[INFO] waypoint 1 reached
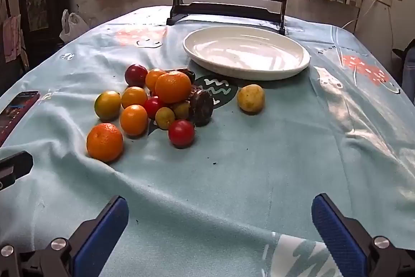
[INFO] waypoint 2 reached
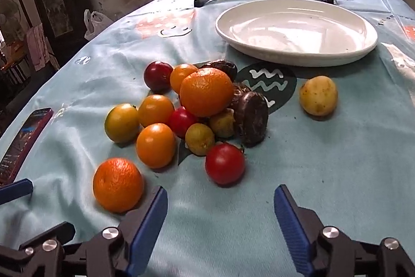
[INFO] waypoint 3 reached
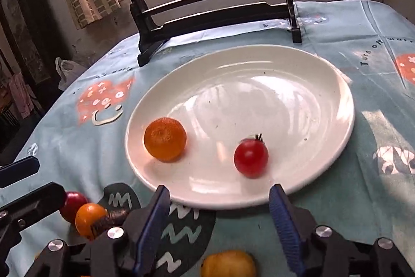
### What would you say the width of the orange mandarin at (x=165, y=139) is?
about 0.05 m

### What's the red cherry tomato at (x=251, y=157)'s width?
about 0.03 m

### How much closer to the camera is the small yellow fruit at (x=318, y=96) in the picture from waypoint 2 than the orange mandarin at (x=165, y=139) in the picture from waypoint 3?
0.03 m

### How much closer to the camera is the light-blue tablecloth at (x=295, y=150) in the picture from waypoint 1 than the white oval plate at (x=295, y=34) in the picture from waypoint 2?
0.07 m

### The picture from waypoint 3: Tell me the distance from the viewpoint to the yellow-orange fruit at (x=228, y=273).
about 0.12 m

